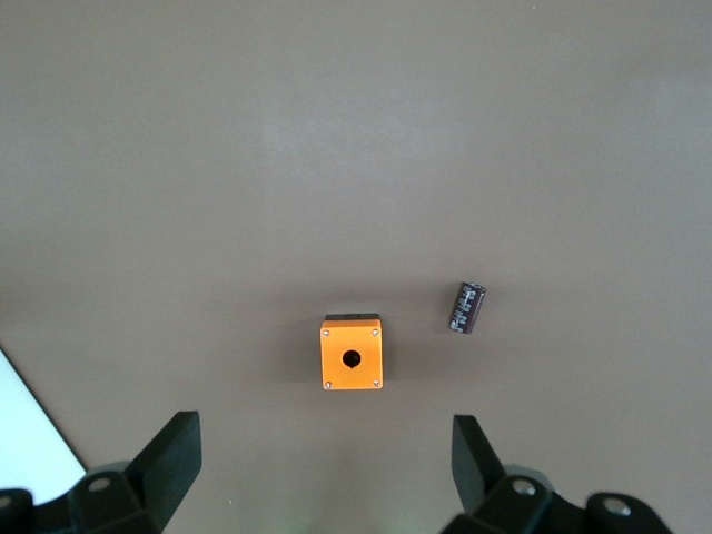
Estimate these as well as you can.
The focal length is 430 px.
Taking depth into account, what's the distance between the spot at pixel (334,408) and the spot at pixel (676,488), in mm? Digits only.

496

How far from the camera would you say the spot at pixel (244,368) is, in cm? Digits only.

58.5

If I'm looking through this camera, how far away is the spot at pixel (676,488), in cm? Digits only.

60.2

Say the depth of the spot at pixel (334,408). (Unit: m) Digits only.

0.592

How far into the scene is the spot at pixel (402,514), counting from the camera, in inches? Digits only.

24.3

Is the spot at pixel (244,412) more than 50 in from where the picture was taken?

No.

